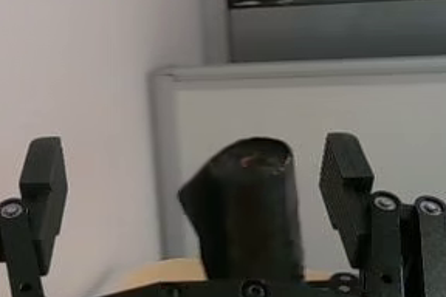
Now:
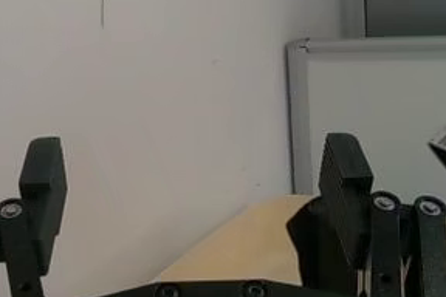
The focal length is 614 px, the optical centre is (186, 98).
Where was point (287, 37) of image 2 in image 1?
[150, 65]
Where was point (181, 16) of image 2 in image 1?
[30, 44]
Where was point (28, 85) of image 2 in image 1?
out of view
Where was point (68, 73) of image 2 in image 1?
out of view
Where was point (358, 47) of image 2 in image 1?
[227, 74]
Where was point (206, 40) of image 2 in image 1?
[61, 73]
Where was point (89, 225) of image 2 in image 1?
out of view
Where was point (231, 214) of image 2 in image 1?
[97, 279]
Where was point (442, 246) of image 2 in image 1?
on the gripper
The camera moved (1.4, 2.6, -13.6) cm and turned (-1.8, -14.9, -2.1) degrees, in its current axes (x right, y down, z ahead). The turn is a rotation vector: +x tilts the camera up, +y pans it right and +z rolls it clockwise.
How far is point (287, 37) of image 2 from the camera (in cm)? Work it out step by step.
Match in image 1: (150, 65)
Lens distortion: small
With the camera's turn undone = (150, 65) rotated by (1.8, 14.9, 2.1) degrees = (313, 46)
Disparity in x = 313 - 287 = 26 px
Pixels from centre = 313 - 186 = 127 px
Depth = (focal length * move right - pixels from centre * move ahead) / disparity = (614 * 1.4 - 127 * (-13.6)) / 26 = (859.6 - (-1727.2)) / 26 = 2586.8 / 26 = 99.5 cm
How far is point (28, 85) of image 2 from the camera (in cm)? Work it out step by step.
Match in image 1: out of view, so can't triangulate
Estimated depth ≈ 55.0 cm
